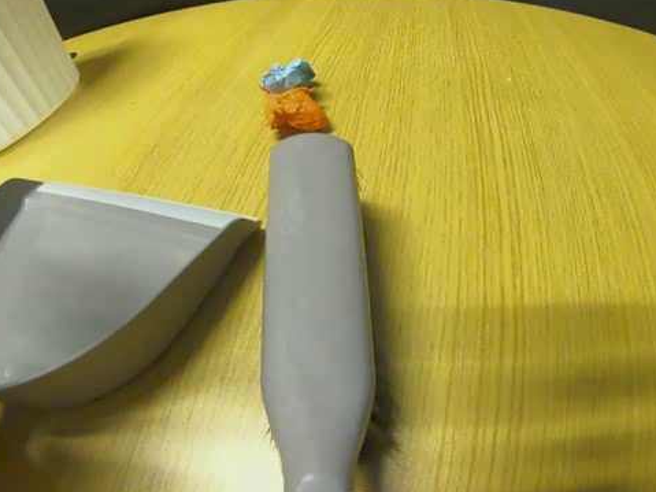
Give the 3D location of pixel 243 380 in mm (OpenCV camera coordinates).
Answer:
(-34, 61, 173)

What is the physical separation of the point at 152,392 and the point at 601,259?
0.224 metres

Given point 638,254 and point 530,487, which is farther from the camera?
point 638,254

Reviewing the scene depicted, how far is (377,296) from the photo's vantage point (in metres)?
0.193

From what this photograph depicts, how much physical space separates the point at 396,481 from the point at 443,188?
0.164 m

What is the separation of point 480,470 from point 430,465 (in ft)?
0.064

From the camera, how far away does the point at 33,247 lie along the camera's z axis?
238 mm

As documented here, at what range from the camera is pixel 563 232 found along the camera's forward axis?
0.210 m

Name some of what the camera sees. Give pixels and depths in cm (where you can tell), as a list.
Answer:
- dustpan (54,288): 21.5 cm
- grey broom (317,281): 13.4 cm
- trash (289,97)

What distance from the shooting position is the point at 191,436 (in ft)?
0.522

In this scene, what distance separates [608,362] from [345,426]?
0.431ft

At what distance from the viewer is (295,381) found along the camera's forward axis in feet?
0.374

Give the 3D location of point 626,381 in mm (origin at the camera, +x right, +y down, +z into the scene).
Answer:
(132, 57, 157)

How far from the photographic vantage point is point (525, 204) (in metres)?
0.223

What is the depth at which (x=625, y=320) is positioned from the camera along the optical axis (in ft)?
0.578

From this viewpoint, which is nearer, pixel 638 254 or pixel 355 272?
pixel 355 272

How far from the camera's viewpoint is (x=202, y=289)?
19.2 cm
